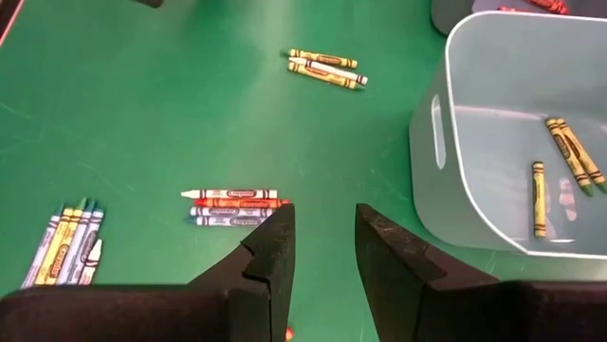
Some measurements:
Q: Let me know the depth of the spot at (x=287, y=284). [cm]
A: 8.5 cm.
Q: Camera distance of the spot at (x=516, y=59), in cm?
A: 28.2 cm.
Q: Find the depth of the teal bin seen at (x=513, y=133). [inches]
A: 13.3 in.
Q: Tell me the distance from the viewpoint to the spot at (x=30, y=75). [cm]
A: 33.8 cm.
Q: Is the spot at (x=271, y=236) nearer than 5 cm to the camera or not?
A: No.
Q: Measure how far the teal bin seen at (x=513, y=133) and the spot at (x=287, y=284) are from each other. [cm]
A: 35.5 cm.
